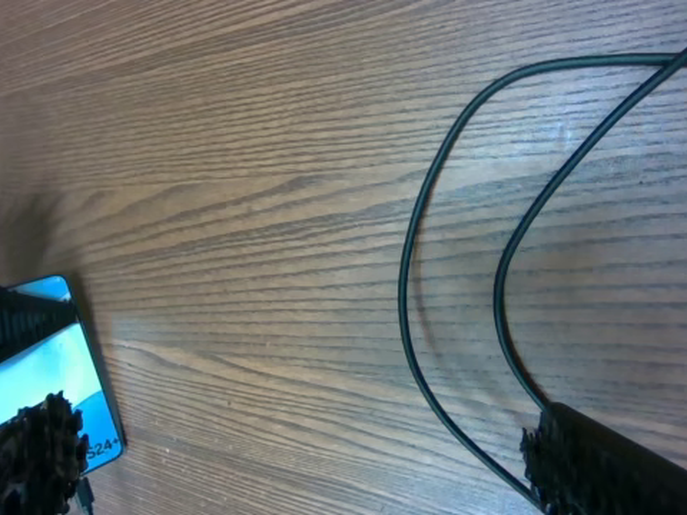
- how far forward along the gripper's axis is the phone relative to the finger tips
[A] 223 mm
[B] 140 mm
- A
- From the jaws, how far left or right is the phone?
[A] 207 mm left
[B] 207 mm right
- A
